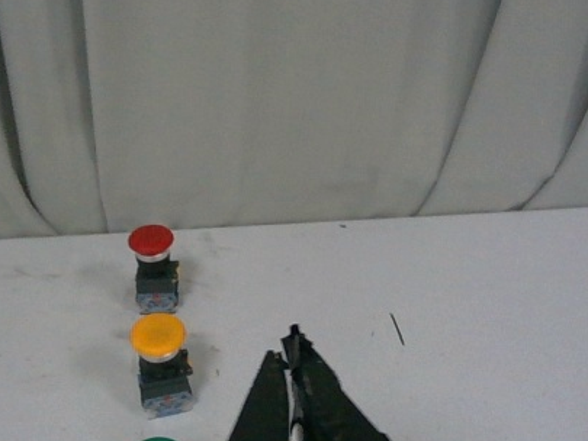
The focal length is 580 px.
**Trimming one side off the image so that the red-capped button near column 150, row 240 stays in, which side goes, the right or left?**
Right

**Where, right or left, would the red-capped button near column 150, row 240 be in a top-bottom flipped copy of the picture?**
Left

